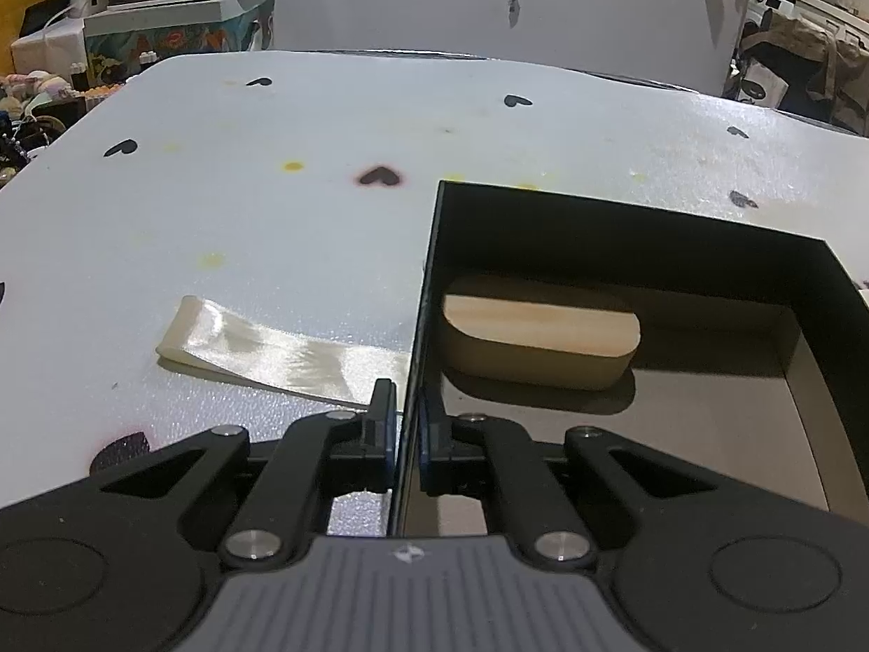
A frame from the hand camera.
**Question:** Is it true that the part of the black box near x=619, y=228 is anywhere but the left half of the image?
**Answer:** yes

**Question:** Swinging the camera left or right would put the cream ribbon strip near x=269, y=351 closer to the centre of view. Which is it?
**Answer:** left

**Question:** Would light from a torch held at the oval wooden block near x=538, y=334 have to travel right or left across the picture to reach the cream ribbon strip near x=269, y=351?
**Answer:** left

